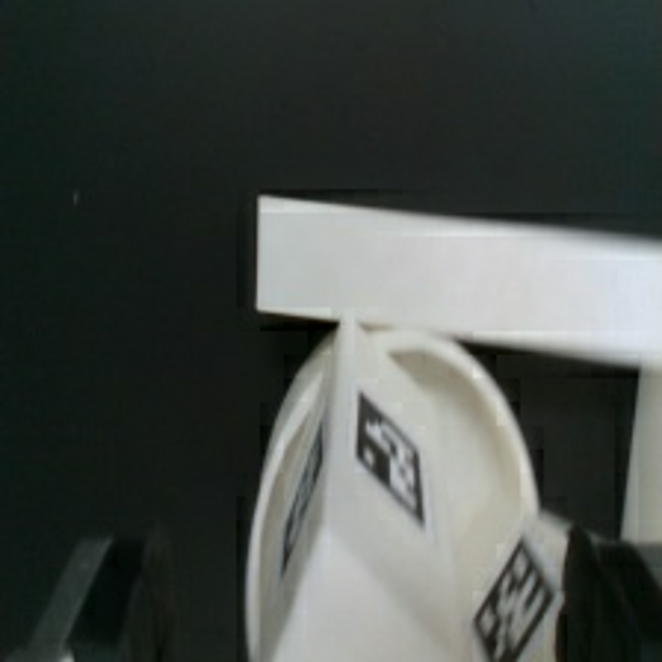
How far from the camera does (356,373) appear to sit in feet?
0.434

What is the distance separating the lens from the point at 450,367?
0.514 ft

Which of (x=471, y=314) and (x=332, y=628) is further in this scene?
(x=471, y=314)

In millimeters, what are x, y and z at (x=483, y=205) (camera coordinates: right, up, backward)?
(57, 26, -179)

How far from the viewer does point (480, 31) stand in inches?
6.83

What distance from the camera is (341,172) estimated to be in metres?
0.175

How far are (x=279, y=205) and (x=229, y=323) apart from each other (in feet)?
0.149

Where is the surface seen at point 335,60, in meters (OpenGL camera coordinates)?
(0.000, 0.055, -0.171)

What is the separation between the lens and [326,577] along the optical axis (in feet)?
0.297

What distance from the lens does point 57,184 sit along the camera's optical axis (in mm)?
169

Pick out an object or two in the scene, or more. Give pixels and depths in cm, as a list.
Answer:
- tagged leg (370, 474): 10.9 cm

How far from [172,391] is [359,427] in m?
0.092

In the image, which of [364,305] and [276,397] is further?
[276,397]

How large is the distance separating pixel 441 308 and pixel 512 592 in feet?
0.169

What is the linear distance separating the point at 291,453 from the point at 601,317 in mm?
105

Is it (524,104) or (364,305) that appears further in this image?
(524,104)

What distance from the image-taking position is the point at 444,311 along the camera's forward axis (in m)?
0.151

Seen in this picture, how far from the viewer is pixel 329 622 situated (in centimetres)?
9.0
